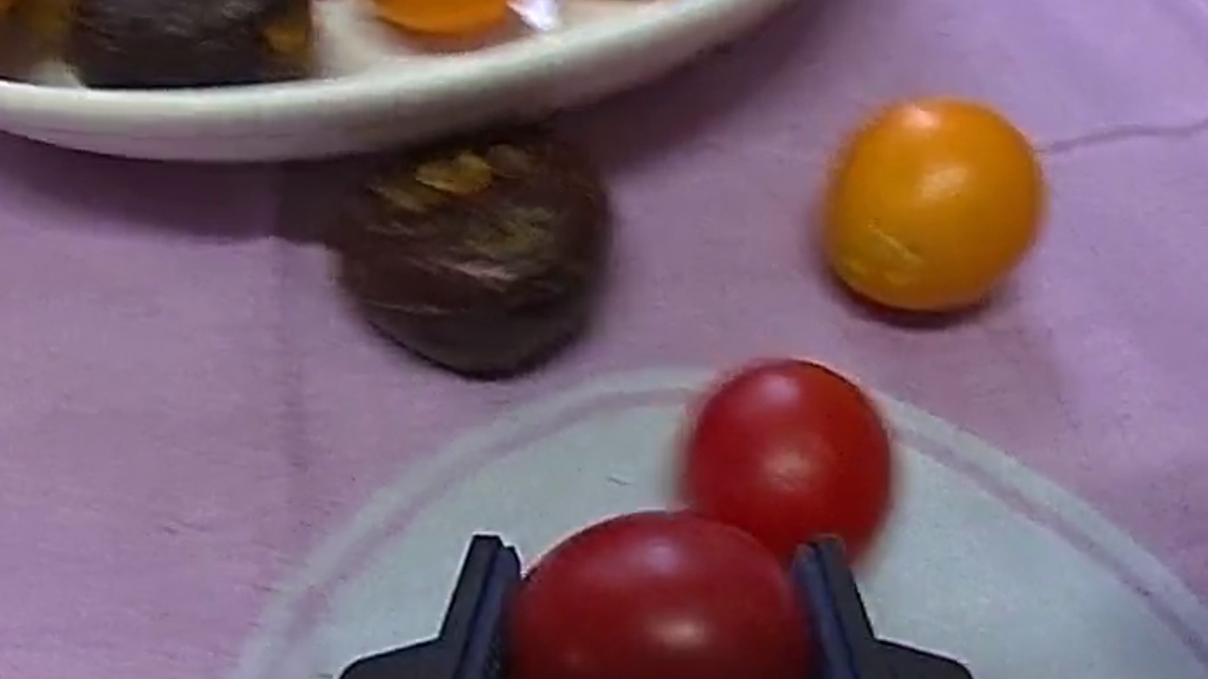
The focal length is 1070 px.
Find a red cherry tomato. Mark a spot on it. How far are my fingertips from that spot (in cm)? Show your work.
Where the fingertips would meet: pixel (649, 587), depth ≈ 13.1 cm
Red cherry tomato: pixel (661, 641), depth ≈ 9.8 cm
Ahead = object depth - fingertip depth = 9.8 - 13.1 = -3.3 cm
Right of the fingertips ≈ 0.1 cm
Down from the fingertips ≈ -0.3 cm
Distance = √(ahead² + right² + down²) = √((-3.3)² + 0.1² + (-0.3)²) = 3.3 cm
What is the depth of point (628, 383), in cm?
16.0
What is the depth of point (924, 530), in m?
0.150
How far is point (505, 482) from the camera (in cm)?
14.8
